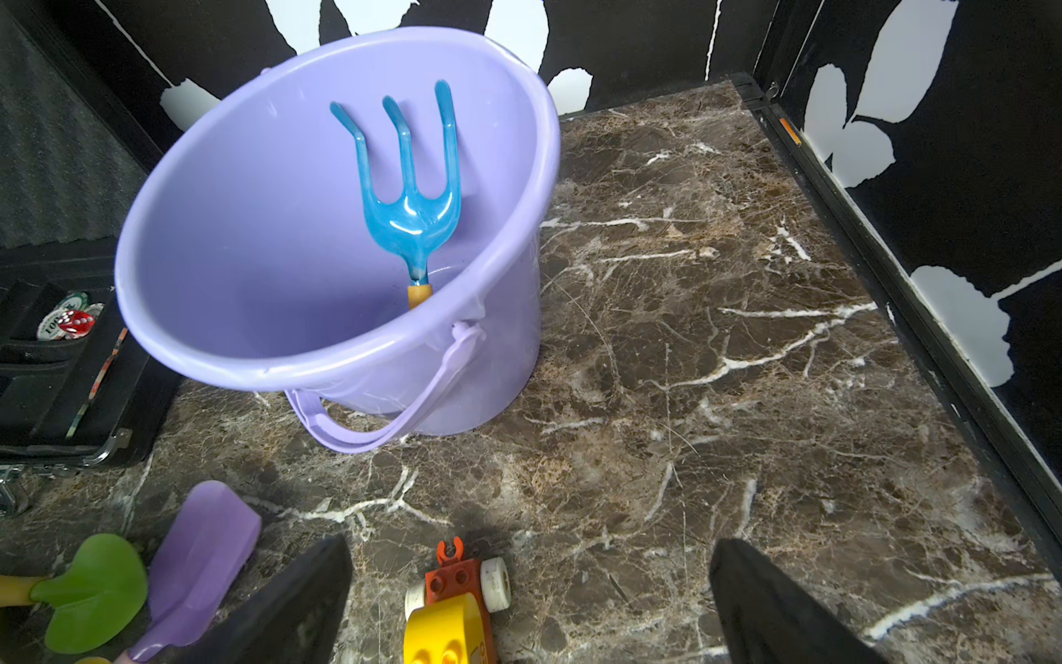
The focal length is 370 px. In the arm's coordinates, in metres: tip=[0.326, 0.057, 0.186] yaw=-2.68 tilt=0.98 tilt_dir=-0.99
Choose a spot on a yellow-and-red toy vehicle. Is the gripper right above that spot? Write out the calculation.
Yellow-and-red toy vehicle: pixel (453, 603)
Going straight down, the gripper lands at: (573, 559)
Offset right in the picture ≈ -0.062 m
Offset up in the picture ≈ -0.021 m
Picture right, in the arm's axes = (cos(yaw), sin(yaw)) = (cos(-2.68), sin(-2.68)) = (-0.895, -0.445)
Picture up, in the arm's axes = (-sin(yaw), cos(yaw)) = (0.445, -0.895)
Move = offset right * picture right + offset up * picture up = -0.062 * (-0.895, -0.445) + (-0.021) * (0.445, -0.895) = (0.046, 0.046) m
Goal = tip + move = (0.326, 0.057) + (0.046, 0.046) = (0.372, 0.103) m
Distance to move = sqrt(0.046^2 + 0.046^2) = 0.065 m
Lined up (within 0.02 m)? 0.065 >= 0.02, so no
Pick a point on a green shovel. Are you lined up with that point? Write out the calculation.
Green shovel: pixel (94, 586)
Going straight down, the gripper lands at: (573, 559)
Offset right in the picture ≈ -0.355 m
Offset up in the picture ≈ -0.021 m
Picture right, in the arm's axes = (cos(yaw), sin(yaw)) = (cos(-2.68), sin(-2.68)) = (-0.895, -0.445)
Picture up, in the arm's axes = (-sin(yaw), cos(yaw)) = (0.445, -0.895)
Move = offset right * picture right + offset up * picture up = -0.355 * (-0.895, -0.445) + (-0.021) * (0.445, -0.895) = (0.308, 0.177) m
Goal = tip + move = (0.326, 0.057) + (0.308, 0.177) = (0.634, 0.234) m
Distance to move = sqrt(0.308^2 + 0.177^2) = 0.355 m
Lined up (within 0.02 m)? 0.355 >= 0.02, so no
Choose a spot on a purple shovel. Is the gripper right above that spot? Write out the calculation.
Purple shovel: pixel (202, 557)
Going straight down, the gripper lands at: (573, 559)
Offset right in the picture ≈ -0.271 m
Offset up in the picture ≈ -0.003 m
Picture right, in the arm's axes = (cos(yaw), sin(yaw)) = (cos(-2.68), sin(-2.68)) = (-0.895, -0.445)
Picture up, in the arm's axes = (-sin(yaw), cos(yaw)) = (0.445, -0.895)
Move = offset right * picture right + offset up * picture up = -0.271 * (-0.895, -0.445) + (-0.003) * (0.445, -0.895) = (0.241, 0.123) m
Goal = tip + move = (0.326, 0.057) + (0.241, 0.123) = (0.567, 0.180) m
Distance to move = sqrt(0.241^2 + 0.123^2) = 0.271 m
Lined up (within 0.02 m)? 0.271 >= 0.02, so no
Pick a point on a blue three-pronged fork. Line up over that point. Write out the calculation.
Blue three-pronged fork: pixel (411, 191)
Going straight down, the gripper lands at: (573, 559)
Offset right in the picture ≈ -0.091 m
Offset up in the picture ≈ 0.203 m
Picture right, in the arm's axes = (cos(yaw), sin(yaw)) = (cos(-2.68), sin(-2.68)) = (-0.895, -0.445)
Picture up, in the arm's axes = (-sin(yaw), cos(yaw)) = (0.445, -0.895)
Move = offset right * picture right + offset up * picture up = -0.091 * (-0.895, -0.445) + 0.203 * (0.445, -0.895) = (0.172, -0.141) m
Goal = tip + move = (0.326, 0.057) + (0.172, -0.141) = (0.498, -0.084) m
Distance to move = sqrt(0.172^2 + (-0.141)^2) = 0.222 m
Lined up before moving (within 0.02 m)? 0.222 >= 0.02, so no
